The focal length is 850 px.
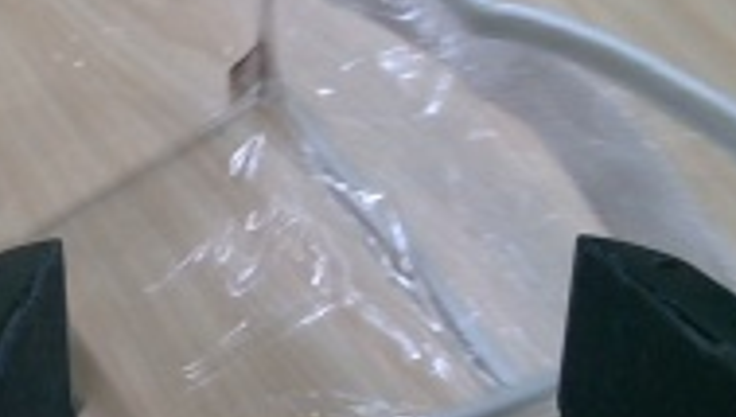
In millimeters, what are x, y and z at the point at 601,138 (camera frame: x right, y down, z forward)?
(58, -18, 227)

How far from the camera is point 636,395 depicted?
90 mm

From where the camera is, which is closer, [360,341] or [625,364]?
[625,364]

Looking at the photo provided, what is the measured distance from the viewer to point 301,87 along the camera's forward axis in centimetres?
39.8

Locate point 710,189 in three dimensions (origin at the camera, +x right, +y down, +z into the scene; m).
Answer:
(0.151, -0.008, 0.406)

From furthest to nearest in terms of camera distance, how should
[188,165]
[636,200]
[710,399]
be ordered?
[188,165]
[636,200]
[710,399]

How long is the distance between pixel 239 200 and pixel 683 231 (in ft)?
0.656

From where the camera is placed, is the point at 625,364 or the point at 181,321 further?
the point at 181,321

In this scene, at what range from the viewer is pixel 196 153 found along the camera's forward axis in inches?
14.88

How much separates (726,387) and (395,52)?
1.144ft

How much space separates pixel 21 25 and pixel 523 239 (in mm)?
255

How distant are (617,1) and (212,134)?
0.213 metres

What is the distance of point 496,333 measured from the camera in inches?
14.37

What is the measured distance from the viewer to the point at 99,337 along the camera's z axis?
33.9 centimetres

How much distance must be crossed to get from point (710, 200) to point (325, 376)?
0.630 feet

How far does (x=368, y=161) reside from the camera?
1.274 ft

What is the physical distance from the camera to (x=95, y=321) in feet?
1.121

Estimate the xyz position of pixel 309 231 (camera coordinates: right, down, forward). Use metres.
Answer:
(-0.027, 0.010, 0.371)

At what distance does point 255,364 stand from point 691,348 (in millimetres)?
279

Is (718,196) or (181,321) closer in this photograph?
(181,321)

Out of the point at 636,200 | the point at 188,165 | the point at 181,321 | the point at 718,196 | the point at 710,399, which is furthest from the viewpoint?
the point at 718,196

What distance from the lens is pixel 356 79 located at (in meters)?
0.404

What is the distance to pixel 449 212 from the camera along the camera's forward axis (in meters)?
0.384
